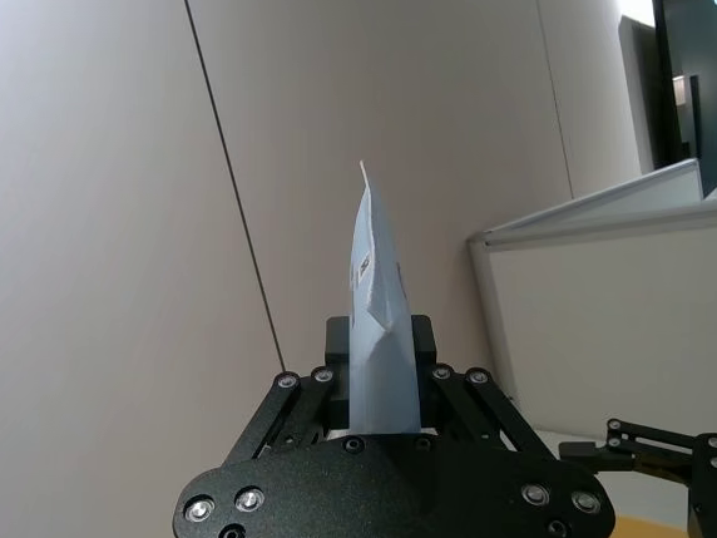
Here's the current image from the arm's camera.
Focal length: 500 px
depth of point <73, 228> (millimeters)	354
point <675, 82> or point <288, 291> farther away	point <675, 82>
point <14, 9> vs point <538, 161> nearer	point <14, 9>
